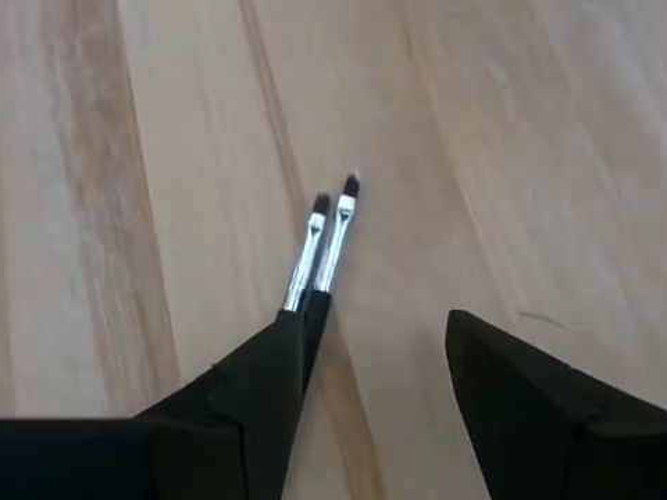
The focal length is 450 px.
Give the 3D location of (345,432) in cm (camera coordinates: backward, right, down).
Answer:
(-11.9, 0.3, 4.8)

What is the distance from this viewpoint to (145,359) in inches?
4.94

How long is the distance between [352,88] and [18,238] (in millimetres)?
115

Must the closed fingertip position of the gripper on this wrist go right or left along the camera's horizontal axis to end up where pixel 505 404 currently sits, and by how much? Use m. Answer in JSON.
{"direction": "right", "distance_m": 0.020}

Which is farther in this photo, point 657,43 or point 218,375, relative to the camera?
point 657,43

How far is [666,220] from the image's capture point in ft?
0.44

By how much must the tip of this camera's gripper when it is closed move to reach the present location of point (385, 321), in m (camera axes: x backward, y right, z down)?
(-0.018, 0.005, 0.001)

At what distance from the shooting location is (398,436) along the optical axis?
0.389 feet

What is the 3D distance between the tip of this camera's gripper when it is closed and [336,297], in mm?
22

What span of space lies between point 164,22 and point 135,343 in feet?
0.36

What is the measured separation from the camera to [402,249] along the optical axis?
13.3cm

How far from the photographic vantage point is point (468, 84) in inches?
5.81

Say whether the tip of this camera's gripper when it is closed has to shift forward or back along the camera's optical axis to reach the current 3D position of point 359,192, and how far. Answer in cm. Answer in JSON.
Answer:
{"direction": "forward", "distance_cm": 2.9}

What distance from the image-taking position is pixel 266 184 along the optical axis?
0.456ft

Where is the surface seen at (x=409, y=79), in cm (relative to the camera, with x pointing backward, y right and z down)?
(-14.8, 2.5, -5.6)

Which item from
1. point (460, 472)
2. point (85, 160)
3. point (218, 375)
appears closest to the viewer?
point (218, 375)

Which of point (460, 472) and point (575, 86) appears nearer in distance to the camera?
point (460, 472)

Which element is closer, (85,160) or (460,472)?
(460,472)

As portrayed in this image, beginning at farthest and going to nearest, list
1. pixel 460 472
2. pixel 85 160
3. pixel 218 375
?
1. pixel 85 160
2. pixel 460 472
3. pixel 218 375

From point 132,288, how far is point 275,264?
0.04 m

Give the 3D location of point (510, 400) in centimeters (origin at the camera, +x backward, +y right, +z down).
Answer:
(-7.4, 2.9, 2.5)

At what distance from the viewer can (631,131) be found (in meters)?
0.14

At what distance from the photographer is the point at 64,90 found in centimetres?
15.0

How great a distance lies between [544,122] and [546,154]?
11 mm

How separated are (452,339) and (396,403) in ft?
0.10

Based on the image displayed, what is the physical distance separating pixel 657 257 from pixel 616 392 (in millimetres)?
85

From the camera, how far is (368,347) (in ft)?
0.41
